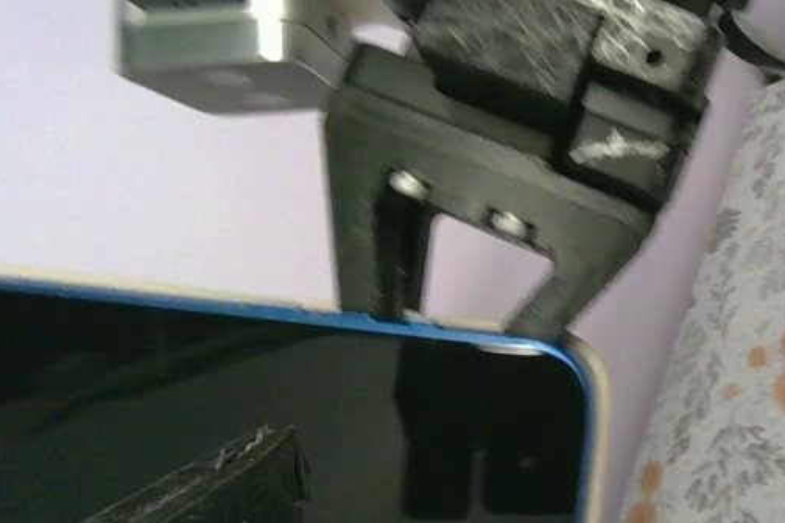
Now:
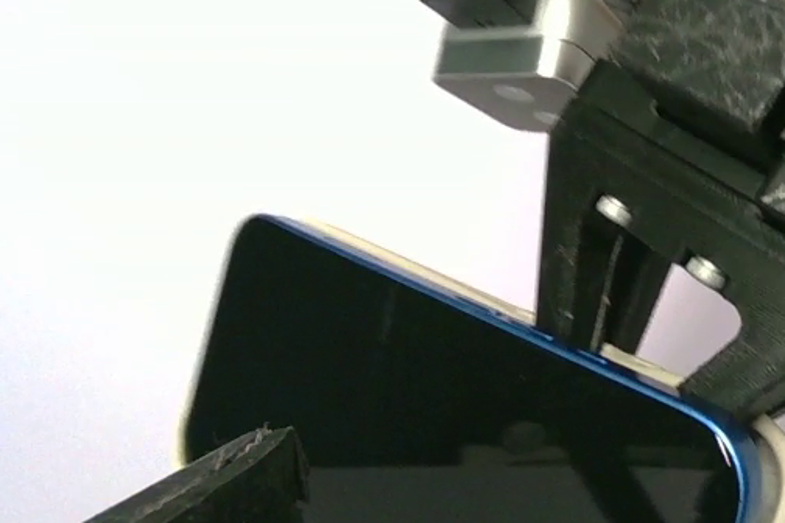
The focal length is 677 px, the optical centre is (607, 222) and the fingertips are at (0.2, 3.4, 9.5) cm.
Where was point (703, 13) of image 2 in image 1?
[501, 6]
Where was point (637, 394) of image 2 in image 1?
[469, 345]
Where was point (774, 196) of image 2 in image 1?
[578, 152]
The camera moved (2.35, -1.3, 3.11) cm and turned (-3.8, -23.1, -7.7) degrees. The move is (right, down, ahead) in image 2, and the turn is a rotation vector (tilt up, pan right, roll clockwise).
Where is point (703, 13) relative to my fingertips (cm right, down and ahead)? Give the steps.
Same point in image 1: (501, 6)
Lens distortion: small
With the camera's turn undone = (501, 6) rotated by (3.8, 23.1, 7.7) degrees = (814, -46)
Parallax in x = 814 − 703 = 111 px
Pixels from centre = 814 − 607 = 207 px
Depth = (focal length × move right − pixels from centre × move ahead) / parallax = (677 × 2.35 − 207 × 3.11) / 111 = (1590.95 − 643.77) / 111 = 947.18 / 111 = 8.5 cm
Right of the camera = (x − centre x) × depth / focal length = (703 − 607) × 8.5 / 677 = 1.2 cm
Down from the camera = (y − centre y) × depth / focal length = (13 − 222) × 8.5 / 677 = -2.6 cm
Offset = (right, down, depth) − fingertips = (1.2, -2.6, 8.5) − (0.2, 3.4, 9.5) = (1.0, -6.0, -1.0) cm
Between the fingers? no
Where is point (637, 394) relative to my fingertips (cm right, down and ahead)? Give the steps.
Same point in image 1: (469, 345)
Lens distortion: small
With the camera's turn undone = (469, 345) rotated by (3.8, 23.1, 7.7) degrees = (733, 297)
Parallax in y = 297 − 394 = -97 px
Pixels from centre = 297 − 222 = 75 px
Depth = (focal length × move down − pixels from centre × move ahead) / parallax = (677 × (-1.3) − 75 × 3.11) / (-97) = (-880.1 − 233.25) / (-97) = -1113.35 / (-97) = 11.5 cm
Right of the camera = (x − centre x) × depth / focal length = (637 − 607) × 11.5 / 677 = 0.5 cm
Down from the camera = (y − centre y) × depth / focal length = (394 − 222) × 11.5 / 677 = 2.9 cm
Offset = (right, down, depth) − fingertips = (0.5, 2.9, 11.5) − (0.2, 3.4, 9.5) = (0.3, -0.5, 2.0) cm
Between the fingers? no
